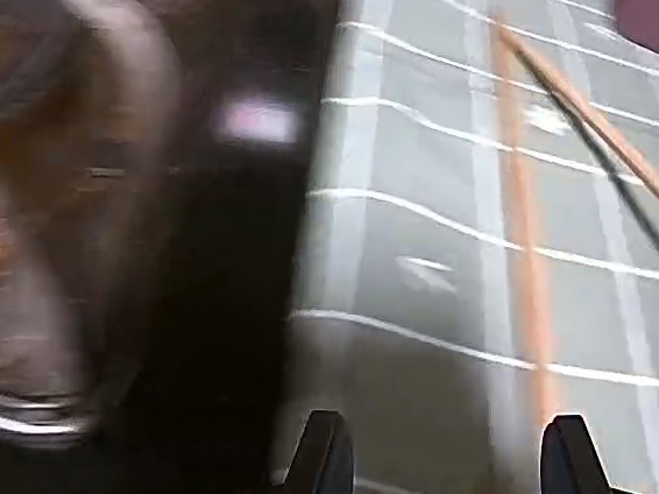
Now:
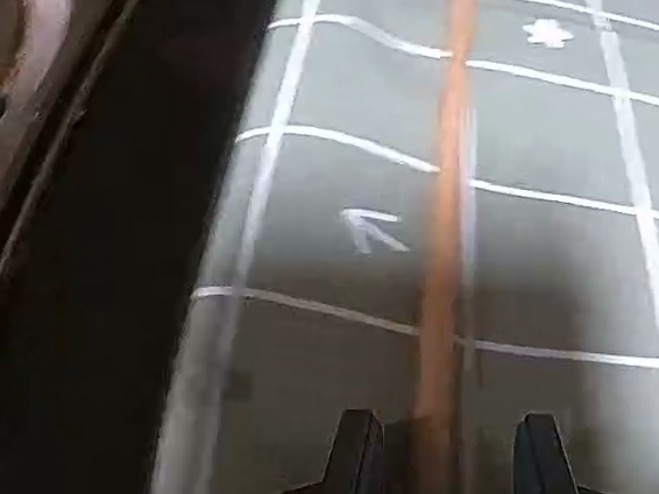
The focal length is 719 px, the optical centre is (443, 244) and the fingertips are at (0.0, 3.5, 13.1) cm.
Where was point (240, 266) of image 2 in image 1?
[324, 300]
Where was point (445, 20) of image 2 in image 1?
[465, 104]
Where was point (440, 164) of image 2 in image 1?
[470, 225]
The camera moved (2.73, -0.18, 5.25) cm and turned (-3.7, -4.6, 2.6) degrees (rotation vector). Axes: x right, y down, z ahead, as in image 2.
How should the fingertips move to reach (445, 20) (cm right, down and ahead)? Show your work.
Same point in image 1: (465, 104)
Lens distortion: small
With the camera's turn undone = (465, 104) rotated by (3.7, 4.6, -2.6) degrees = (516, 52)
Disparity in x = 516 - 445 = 71 px
Pixels from centre = 516 - 443 = 73 px
Depth = (focal length · move right - pixels from centre · move ahead) / disparity = (719 · 2.73 - 73 · 5.25) / 71 = (1962.87 - 383.25) / 71 = 1579.62 / 71 = 22.2 cm
Right of the camera ≈ 0.1 cm
Down from the camera ≈ -7.2 cm
Offset = (right, down, depth) - fingertips = (0.1, -7.2, 22.2) - (0.0, 3.5, 13.1) = (0.1, -10.7, 9.1) cm
If I closed now, would that point be between the fingertips? no
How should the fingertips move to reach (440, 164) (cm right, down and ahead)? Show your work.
Same point in image 1: (470, 225)
Lens distortion: small
With the camera's turn undone = (470, 225) rotated by (3.7, 4.6, -2.6) degrees = (526, 176)
Disparity in x = 526 - 440 = 86 px
Pixels from centre = 526 - 443 = 83 px
Depth = (focal length · move right - pixels from centre · move ahead) / disparity = (719 · 2.73 - 83 · 5.25) / 86 = (1962.87 - 435.75) / 86 = 1527.12 / 86 = 17.8 cm
Right of the camera = (x - centre x) · depth / focal length = (440 - 443) · 17.8 / 719 = -0.1 cm
Down from the camera = (y - centre y) · depth / focal length = (164 - 244) · 17.8 / 719 = -2.0 cm
Offset = (right, down, depth) - fingertips = (-0.1, -2.0, 17.8) - (0.0, 3.5, 13.1) = (-0.1, -5.5, 4.7) cm
If I closed now, would that point be between the fingertips? no
